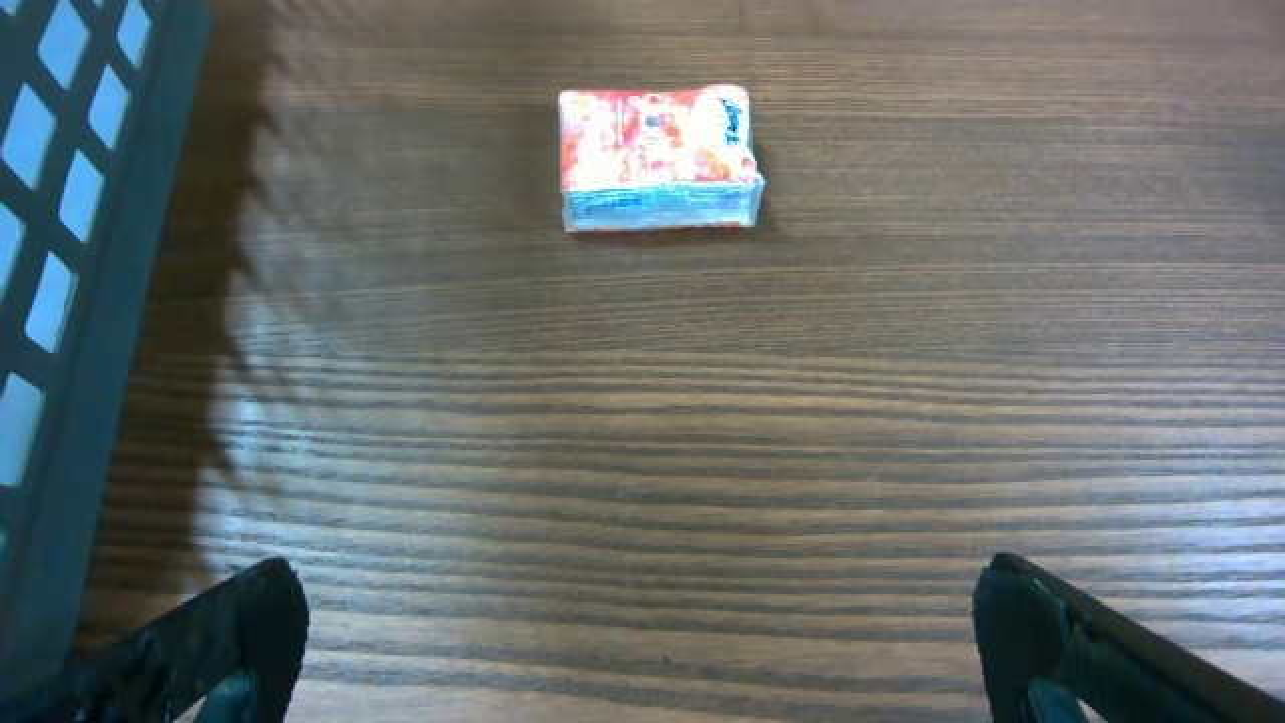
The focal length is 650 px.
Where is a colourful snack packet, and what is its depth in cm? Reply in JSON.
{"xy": [657, 147], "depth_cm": 23.8}
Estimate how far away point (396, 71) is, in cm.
29.4
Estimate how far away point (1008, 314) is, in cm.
24.8
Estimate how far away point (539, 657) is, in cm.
19.1
